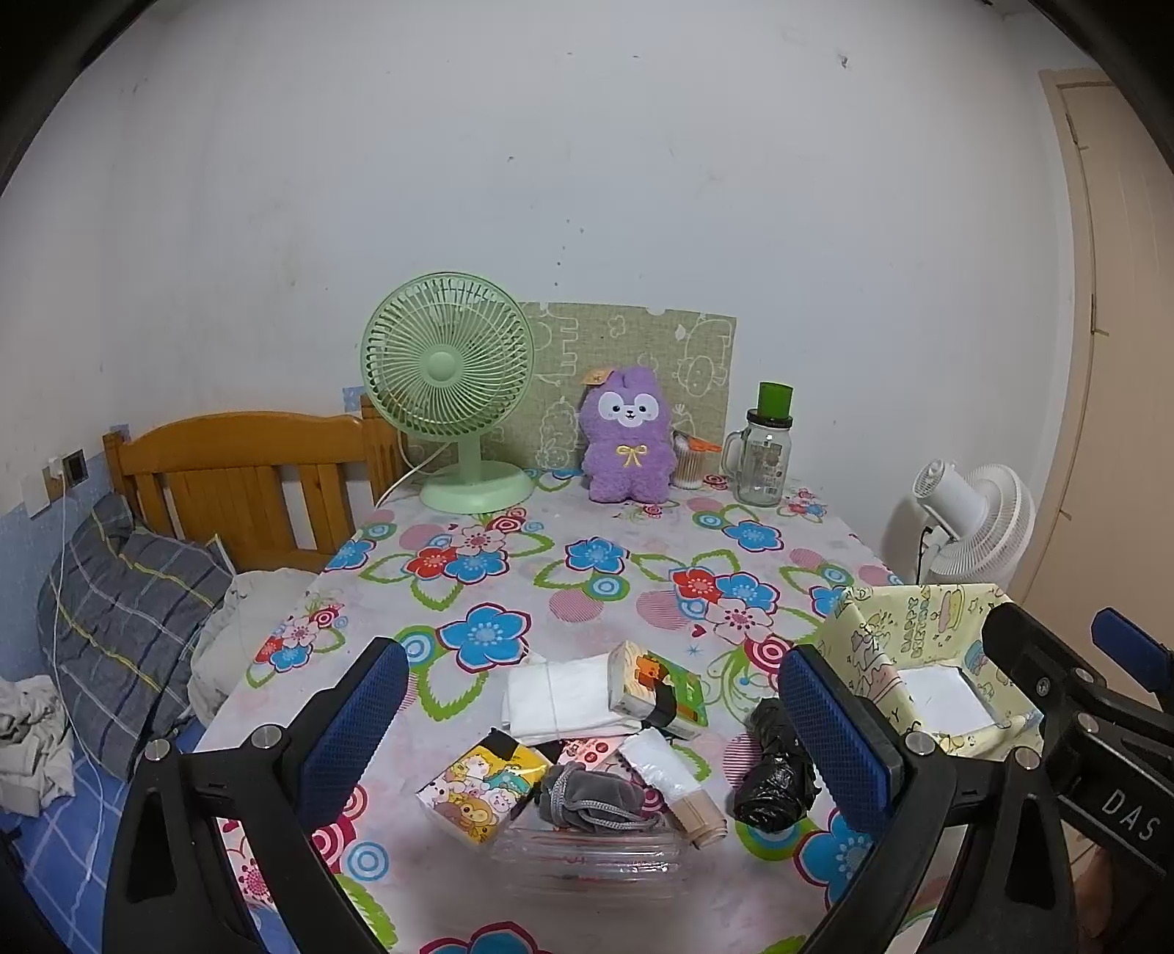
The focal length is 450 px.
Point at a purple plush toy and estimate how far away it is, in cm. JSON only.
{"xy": [629, 459], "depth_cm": 64.1}
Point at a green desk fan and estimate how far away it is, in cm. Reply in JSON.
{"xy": [446, 349], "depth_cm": 47.5}
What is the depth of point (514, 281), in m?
0.652
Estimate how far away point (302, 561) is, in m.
0.814
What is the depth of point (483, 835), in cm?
19.8
